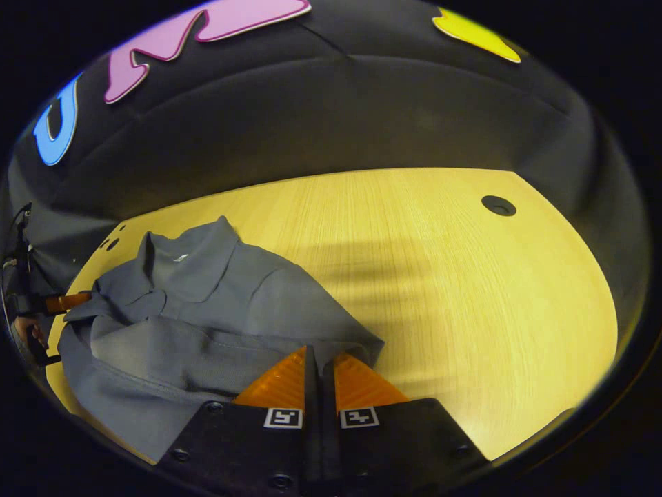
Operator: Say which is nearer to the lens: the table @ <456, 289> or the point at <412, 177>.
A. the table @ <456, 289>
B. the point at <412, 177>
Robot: A
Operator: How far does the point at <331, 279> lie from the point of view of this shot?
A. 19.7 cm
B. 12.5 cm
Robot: A
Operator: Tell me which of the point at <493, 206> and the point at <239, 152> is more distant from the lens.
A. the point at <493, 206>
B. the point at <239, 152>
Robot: B
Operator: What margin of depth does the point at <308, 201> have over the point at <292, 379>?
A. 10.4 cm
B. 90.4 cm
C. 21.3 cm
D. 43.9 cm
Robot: C
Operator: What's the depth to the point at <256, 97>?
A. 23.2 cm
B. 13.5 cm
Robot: A
